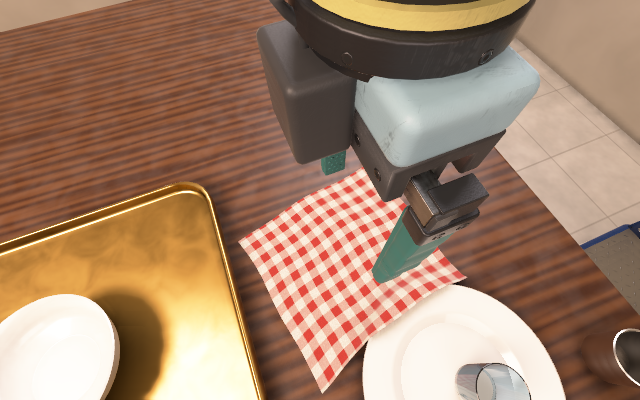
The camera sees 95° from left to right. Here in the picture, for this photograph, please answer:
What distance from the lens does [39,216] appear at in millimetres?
539

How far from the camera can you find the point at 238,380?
40.3 centimetres

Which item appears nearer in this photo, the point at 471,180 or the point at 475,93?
the point at 475,93

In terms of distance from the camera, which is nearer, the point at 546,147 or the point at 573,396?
the point at 573,396

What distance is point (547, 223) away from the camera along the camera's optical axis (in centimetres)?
50.4

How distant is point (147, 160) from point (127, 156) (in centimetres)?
4.6

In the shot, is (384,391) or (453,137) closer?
(453,137)

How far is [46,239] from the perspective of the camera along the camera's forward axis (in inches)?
19.94

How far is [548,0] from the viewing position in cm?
161.9

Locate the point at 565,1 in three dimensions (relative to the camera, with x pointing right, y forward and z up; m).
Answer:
(1.300, 1.546, 1.051)

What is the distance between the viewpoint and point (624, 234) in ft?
3.59

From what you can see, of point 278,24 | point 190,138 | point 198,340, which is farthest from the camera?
point 190,138

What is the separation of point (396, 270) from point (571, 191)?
166.5cm

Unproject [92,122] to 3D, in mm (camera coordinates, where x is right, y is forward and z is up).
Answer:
(-500, 641, 170)

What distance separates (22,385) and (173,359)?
0.20m

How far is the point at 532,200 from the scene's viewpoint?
1.720ft

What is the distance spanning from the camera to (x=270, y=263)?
48.6 cm

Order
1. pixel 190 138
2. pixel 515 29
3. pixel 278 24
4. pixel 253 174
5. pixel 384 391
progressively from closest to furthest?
pixel 515 29, pixel 278 24, pixel 384 391, pixel 253 174, pixel 190 138

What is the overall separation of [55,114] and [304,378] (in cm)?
76.4

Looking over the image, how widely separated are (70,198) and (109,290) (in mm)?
222

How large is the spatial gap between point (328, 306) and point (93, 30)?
3.118ft

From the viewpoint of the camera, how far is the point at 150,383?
0.40 metres

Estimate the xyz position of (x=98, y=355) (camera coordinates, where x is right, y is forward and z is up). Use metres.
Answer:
(-0.315, 0.416, -0.221)
